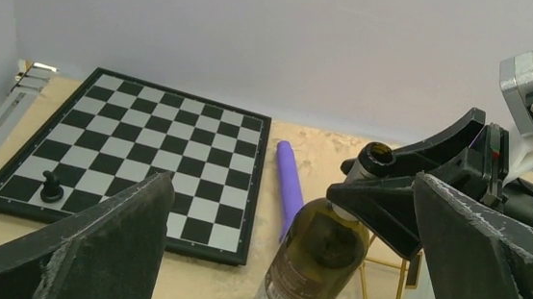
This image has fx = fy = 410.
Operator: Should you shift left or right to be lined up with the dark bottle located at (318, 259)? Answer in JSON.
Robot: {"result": "right"}
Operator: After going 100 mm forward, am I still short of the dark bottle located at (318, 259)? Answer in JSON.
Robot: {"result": false}
